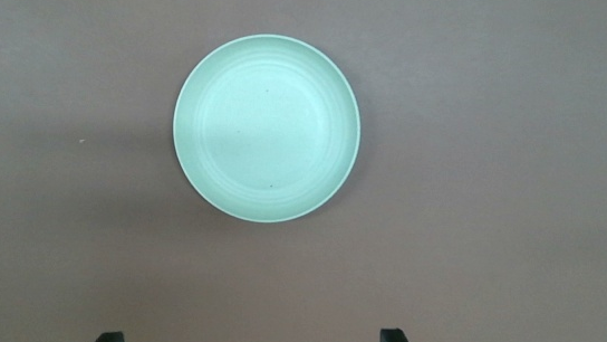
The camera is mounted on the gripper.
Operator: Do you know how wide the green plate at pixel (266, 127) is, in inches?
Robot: 9.0in
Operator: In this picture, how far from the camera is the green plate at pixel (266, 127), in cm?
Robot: 54.1cm
